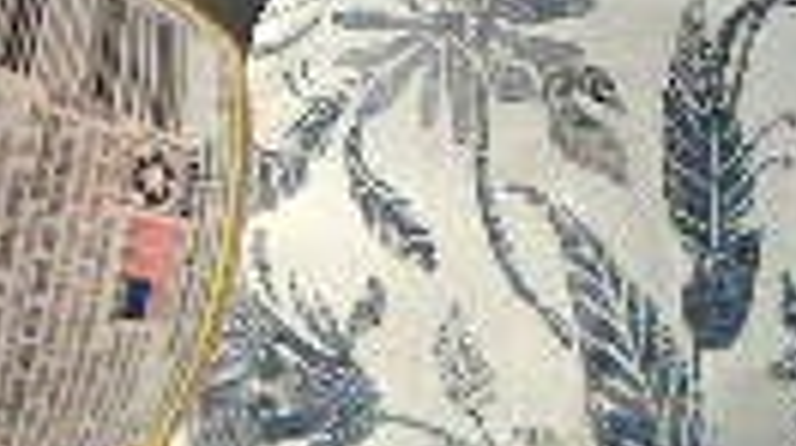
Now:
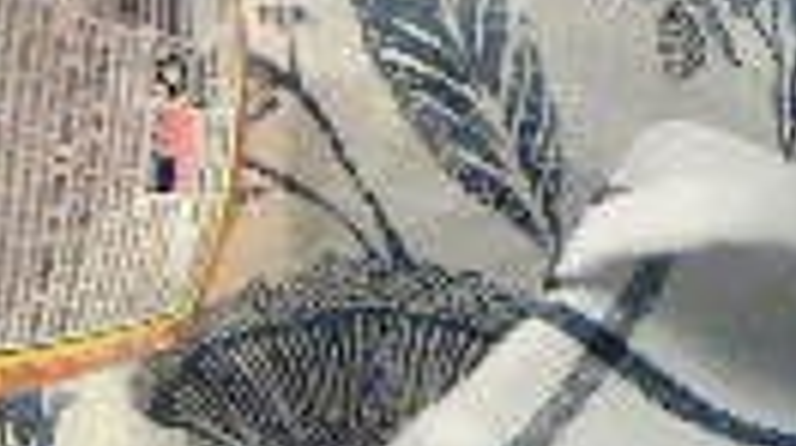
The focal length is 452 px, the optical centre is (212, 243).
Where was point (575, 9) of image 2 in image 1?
[749, 411]
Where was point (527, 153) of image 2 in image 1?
out of view
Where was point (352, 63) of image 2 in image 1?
out of view
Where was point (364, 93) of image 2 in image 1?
out of view
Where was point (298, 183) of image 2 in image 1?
out of view
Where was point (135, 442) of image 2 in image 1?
out of view
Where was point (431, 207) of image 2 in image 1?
out of view
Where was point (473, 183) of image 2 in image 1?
out of view
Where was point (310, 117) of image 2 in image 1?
out of view
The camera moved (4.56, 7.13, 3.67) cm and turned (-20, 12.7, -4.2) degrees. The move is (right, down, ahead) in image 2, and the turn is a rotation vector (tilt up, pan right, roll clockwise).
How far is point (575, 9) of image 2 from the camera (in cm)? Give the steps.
Match in image 1: (749, 411)
Lens distortion: too large to triangulate
Estimated depth ≈ 6.9 cm
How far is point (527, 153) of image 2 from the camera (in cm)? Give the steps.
Match in image 1: out of view, so can't triangulate
Estimated depth ≈ 7.6 cm
